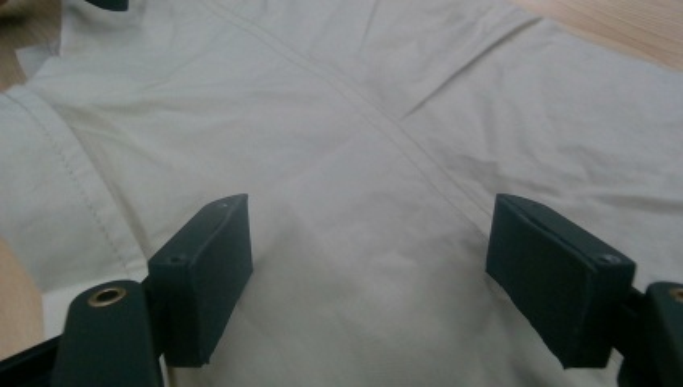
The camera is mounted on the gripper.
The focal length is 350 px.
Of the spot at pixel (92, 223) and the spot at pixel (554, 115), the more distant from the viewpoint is the spot at pixel (554, 115).
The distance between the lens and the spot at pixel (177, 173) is 13.2 cm.
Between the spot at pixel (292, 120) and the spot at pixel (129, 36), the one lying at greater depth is the spot at pixel (129, 36).
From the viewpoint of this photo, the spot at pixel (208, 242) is 6.8 cm away.
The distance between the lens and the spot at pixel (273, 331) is 8.9 cm.
